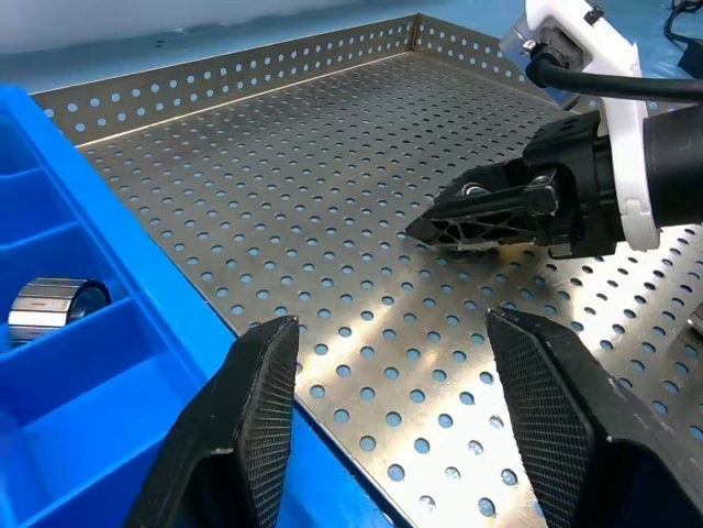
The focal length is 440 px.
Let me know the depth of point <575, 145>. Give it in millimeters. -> I'd say 188 mm.
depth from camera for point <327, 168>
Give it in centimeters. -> Estimated at 33.2 cm.
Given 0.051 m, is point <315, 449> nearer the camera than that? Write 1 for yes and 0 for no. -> 0
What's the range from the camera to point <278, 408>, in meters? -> Maybe 0.082 m.
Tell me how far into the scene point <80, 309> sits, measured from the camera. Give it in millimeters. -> It's 172 mm away.
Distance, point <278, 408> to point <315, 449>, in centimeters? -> Close to 2.7 cm.
